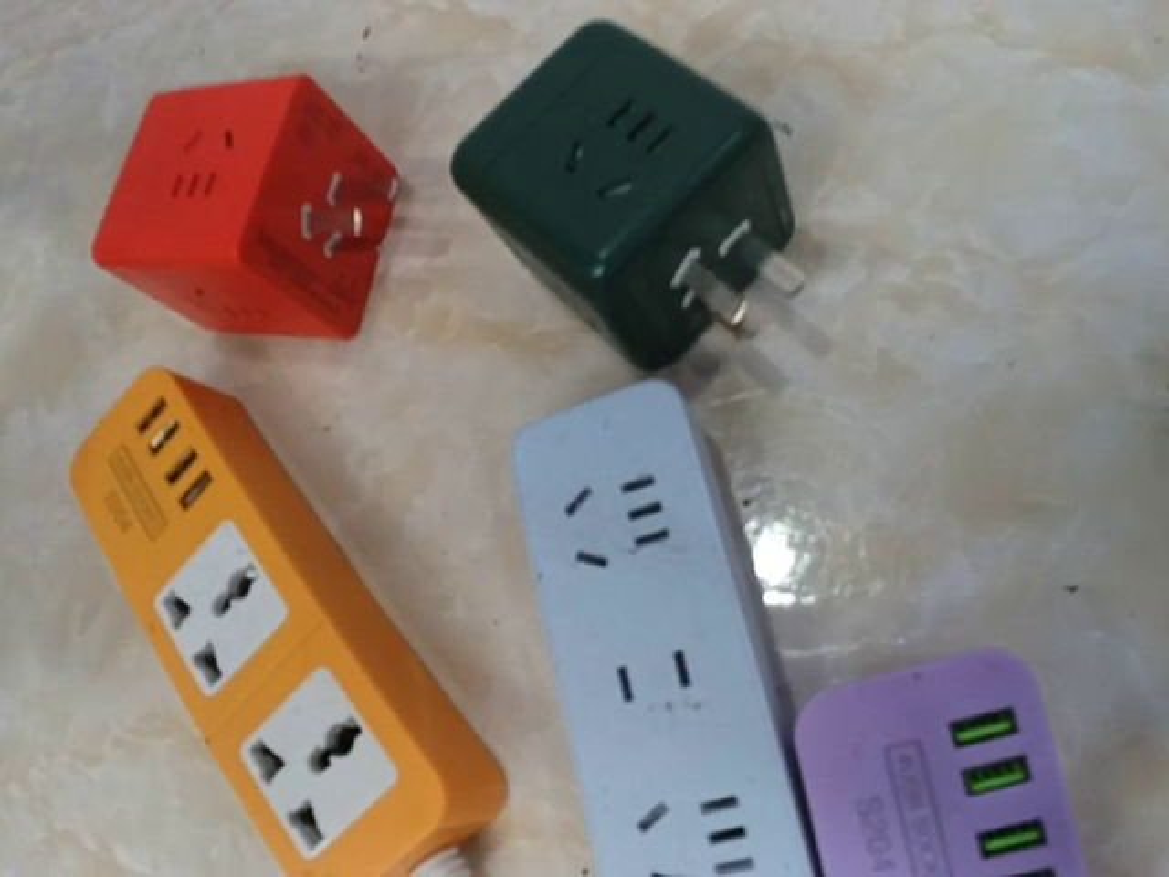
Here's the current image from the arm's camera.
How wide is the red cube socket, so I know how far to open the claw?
79 mm
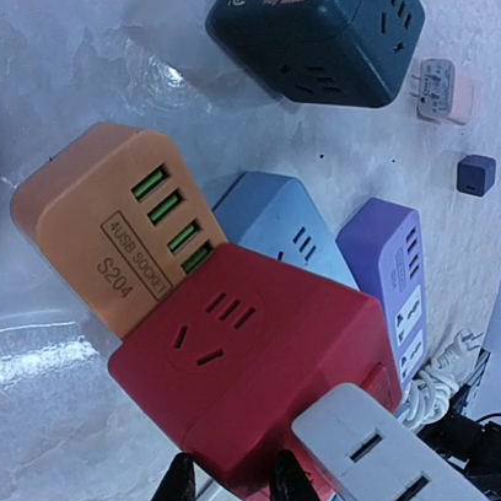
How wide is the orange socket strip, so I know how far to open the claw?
47 mm
